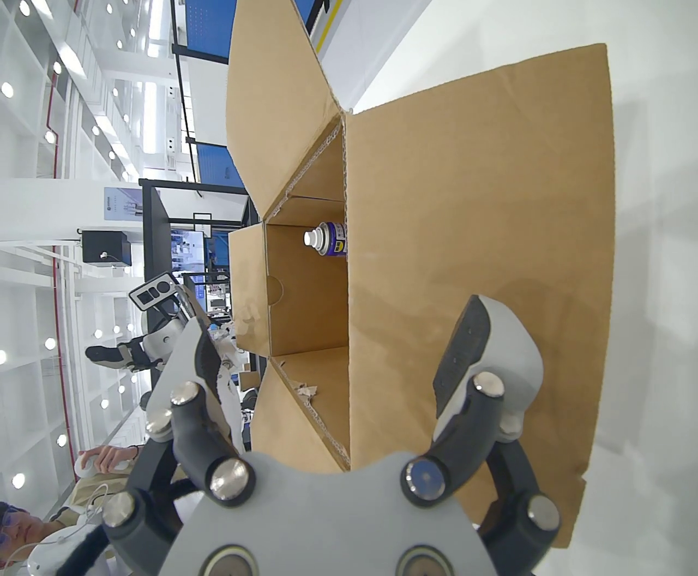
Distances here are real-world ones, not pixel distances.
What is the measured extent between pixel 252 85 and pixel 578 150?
241 millimetres

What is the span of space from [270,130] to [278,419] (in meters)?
0.31

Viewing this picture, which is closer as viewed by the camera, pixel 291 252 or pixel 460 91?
pixel 460 91

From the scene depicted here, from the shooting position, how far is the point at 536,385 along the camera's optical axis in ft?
0.25

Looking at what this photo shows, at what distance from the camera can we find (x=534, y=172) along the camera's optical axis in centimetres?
10.2

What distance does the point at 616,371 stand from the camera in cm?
16.0

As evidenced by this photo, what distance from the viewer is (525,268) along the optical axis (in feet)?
0.35

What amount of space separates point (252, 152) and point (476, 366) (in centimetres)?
31.5

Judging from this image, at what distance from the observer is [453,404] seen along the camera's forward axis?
0.08 m

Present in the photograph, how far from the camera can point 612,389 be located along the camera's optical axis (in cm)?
16.2

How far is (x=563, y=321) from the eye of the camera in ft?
0.32

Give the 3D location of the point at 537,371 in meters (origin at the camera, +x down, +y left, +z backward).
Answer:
(0.025, -0.058, -0.076)

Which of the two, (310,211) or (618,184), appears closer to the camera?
(618,184)

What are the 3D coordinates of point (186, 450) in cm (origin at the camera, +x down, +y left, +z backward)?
(4.1, 3.9, -6.4)

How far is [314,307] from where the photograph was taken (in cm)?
46.4

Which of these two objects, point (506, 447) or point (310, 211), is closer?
point (506, 447)

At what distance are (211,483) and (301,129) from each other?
212mm

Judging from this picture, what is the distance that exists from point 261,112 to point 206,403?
24.5cm

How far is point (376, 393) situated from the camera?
5.99 inches

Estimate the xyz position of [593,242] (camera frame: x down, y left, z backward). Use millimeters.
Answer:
(-17, -94, -93)

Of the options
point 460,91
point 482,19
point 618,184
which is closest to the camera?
point 460,91

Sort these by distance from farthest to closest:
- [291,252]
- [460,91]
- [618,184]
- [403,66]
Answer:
[291,252] > [403,66] > [618,184] > [460,91]

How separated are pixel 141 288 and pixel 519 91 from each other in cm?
47.7
